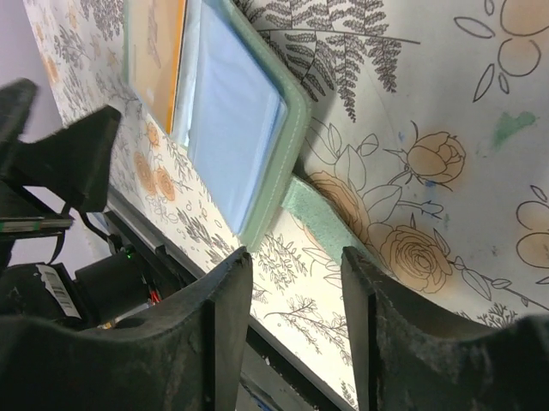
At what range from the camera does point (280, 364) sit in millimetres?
256

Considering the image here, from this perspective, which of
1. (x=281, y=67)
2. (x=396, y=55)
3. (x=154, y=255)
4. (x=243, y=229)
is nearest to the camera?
(x=396, y=55)

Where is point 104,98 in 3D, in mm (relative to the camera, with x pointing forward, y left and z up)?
(332, 147, 93)

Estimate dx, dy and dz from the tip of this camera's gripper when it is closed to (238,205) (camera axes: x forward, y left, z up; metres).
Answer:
(0.038, 0.027, 0.020)

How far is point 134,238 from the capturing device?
1.357 ft

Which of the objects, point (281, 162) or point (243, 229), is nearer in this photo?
point (281, 162)

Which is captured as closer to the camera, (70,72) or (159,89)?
(159,89)

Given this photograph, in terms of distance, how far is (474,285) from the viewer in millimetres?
116

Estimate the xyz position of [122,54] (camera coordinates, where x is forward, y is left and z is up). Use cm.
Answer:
(26.8, 10.7, 10.7)

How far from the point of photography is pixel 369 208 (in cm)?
14.0

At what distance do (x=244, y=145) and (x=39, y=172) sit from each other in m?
0.18

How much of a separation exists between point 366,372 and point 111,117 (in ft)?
0.76

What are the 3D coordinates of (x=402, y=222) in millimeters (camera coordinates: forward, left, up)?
(130, -46, -6)

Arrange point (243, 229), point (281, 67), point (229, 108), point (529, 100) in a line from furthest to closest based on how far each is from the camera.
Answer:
point (243, 229)
point (229, 108)
point (281, 67)
point (529, 100)

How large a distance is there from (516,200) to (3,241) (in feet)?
0.95

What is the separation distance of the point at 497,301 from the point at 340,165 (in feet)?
0.23

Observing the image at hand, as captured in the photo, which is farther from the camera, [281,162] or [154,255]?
[154,255]

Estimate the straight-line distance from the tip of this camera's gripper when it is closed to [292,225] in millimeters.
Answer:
35

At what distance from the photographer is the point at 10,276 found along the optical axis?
33.6cm

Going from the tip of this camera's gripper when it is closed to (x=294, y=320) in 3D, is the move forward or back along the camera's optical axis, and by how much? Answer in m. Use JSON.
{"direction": "forward", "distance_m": 0.065}

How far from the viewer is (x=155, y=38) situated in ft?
0.66

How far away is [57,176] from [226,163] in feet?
0.49

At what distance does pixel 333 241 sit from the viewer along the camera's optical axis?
0.522 ft

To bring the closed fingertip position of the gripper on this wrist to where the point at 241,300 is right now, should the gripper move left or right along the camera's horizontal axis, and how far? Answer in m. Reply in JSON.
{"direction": "left", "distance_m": 0.019}

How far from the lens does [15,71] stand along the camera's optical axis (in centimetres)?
52.5

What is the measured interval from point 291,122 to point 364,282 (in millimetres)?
71

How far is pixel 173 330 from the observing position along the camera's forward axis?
6.7cm
